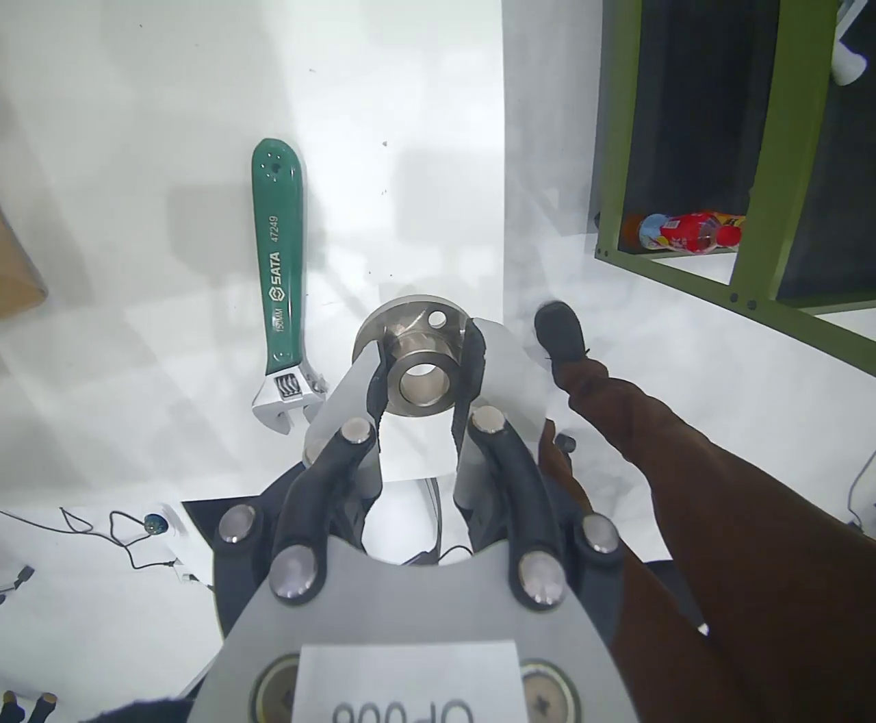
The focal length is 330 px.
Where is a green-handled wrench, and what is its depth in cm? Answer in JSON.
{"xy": [290, 385], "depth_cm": 19.0}
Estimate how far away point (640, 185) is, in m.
0.588
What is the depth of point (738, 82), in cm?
51.4
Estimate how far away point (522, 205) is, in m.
0.732
